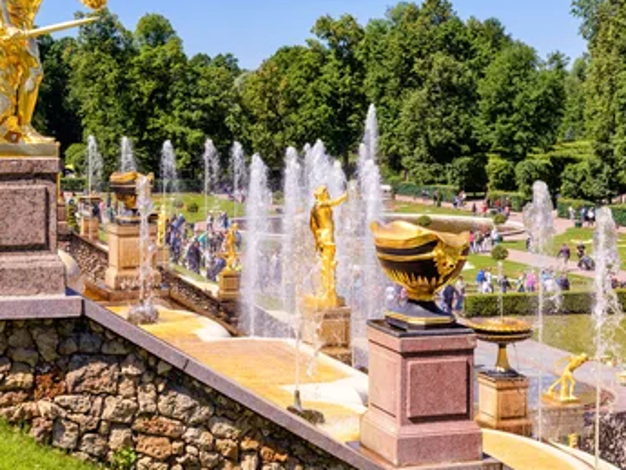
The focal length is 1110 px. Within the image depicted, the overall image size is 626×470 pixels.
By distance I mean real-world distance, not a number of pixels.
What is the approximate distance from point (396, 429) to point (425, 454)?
0.30 metres

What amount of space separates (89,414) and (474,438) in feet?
9.61

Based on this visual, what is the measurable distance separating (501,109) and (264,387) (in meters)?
65.0

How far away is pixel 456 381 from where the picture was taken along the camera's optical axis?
8.41 metres

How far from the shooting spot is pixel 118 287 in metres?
18.9

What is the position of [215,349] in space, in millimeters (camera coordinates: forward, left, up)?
(14526, 1264, -1476)

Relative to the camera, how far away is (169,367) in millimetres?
8534

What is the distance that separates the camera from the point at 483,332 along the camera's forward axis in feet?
45.1

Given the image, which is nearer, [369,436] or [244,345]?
[369,436]

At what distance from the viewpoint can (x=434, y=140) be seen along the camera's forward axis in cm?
7425

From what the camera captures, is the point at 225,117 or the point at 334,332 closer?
the point at 334,332

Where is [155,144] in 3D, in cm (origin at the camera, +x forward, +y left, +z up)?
(7507, 1058, 610)

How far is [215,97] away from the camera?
75618 mm

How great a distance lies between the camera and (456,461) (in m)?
8.43

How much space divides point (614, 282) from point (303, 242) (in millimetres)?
10087

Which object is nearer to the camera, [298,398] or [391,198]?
[298,398]

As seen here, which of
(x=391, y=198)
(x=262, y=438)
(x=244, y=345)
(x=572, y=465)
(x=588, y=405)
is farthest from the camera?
(x=391, y=198)

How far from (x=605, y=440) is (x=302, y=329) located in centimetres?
541

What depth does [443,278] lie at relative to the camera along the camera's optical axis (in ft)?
27.9

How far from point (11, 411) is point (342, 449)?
2.51 metres

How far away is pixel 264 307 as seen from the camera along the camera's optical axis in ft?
87.0

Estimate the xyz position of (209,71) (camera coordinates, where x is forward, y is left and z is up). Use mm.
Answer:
(77388, 7179, 11346)

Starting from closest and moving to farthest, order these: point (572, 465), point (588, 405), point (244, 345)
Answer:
point (572, 465), point (244, 345), point (588, 405)
